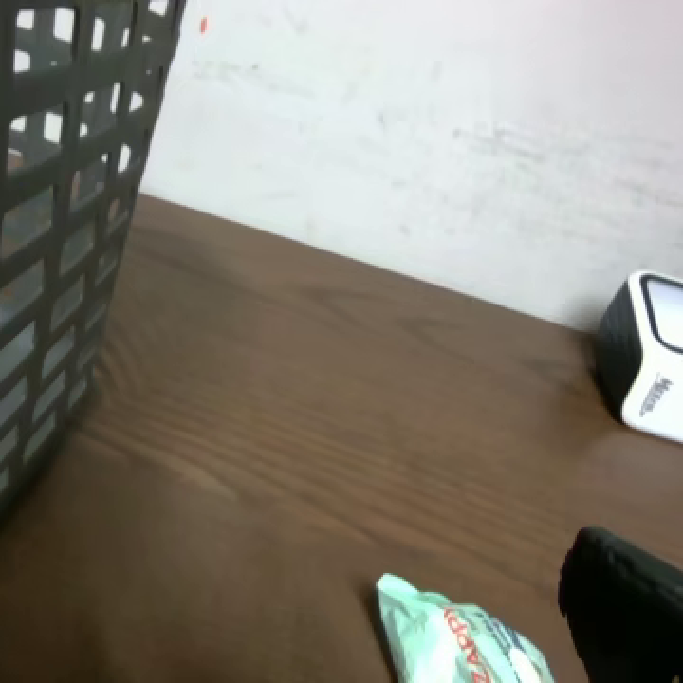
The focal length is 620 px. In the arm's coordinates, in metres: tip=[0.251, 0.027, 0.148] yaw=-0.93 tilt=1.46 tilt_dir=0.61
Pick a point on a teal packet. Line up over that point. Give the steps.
Teal packet: at (454, 646)
Where the gripper would land: below the picture
Error right in the picture: about 0.108 m
Error up in the picture: about 0.075 m
Picture right, in the arm's axes = (cos(yaw), sin(yaw)) = (cos(-0.93), sin(-0.93)) = (0.598, -0.802)
Picture up, in the arm's axes = (-sin(yaw), cos(yaw)) = (0.802, 0.598)
Move = error right * picture right + error up * picture up = 0.108 * (0.598, -0.802) + 0.075 * (0.802, 0.598) = (0.125, -0.042) m
New position = tip + move = (0.251, 0.027) + (0.125, -0.042) = (0.376, -0.015) m
Distance to move = sqrt(0.125^2 + (-0.042)^2) = 0.132 m
Already lined up (within 0.02 m)? 0.132 >= 0.02, so no
